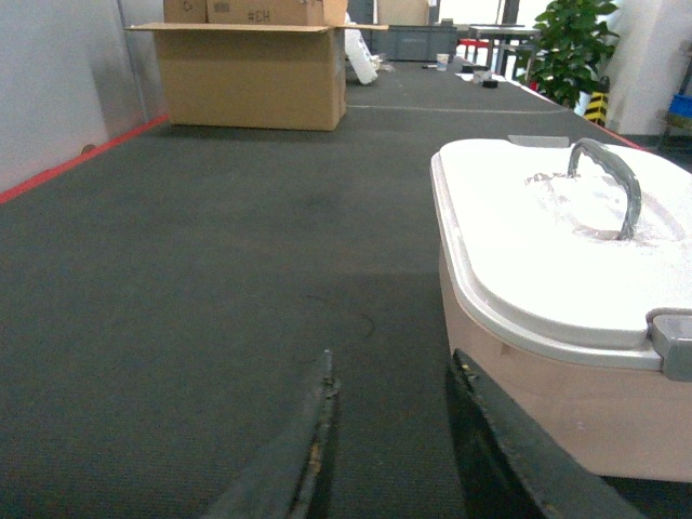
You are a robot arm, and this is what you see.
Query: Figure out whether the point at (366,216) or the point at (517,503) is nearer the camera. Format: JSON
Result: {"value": "point at (517,503)"}
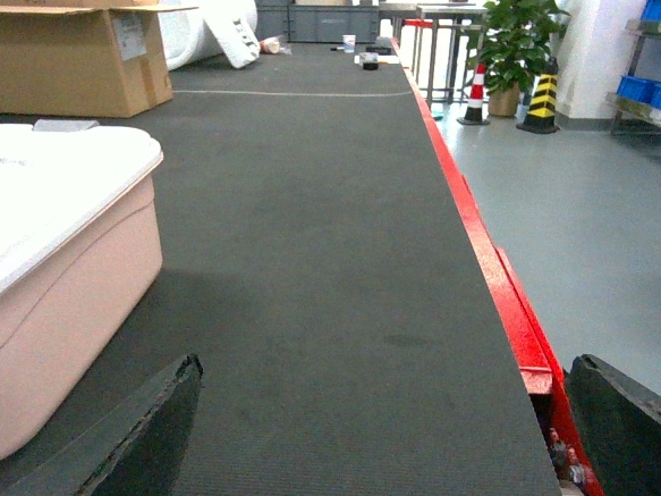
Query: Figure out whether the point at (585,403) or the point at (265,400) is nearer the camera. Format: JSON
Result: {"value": "point at (585,403)"}
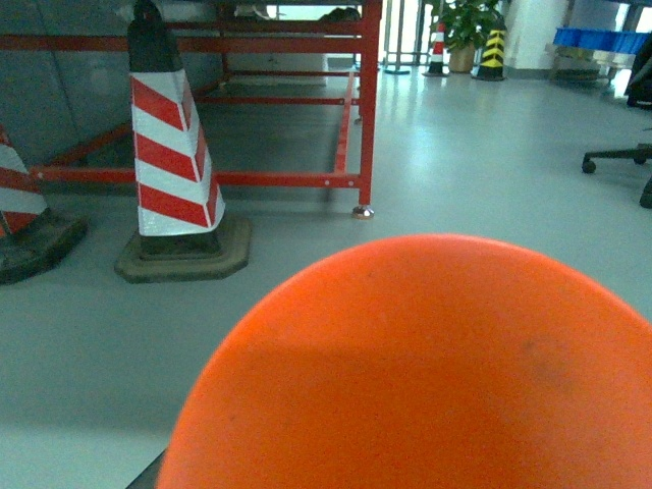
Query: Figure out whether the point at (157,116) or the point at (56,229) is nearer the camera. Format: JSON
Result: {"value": "point at (157,116)"}
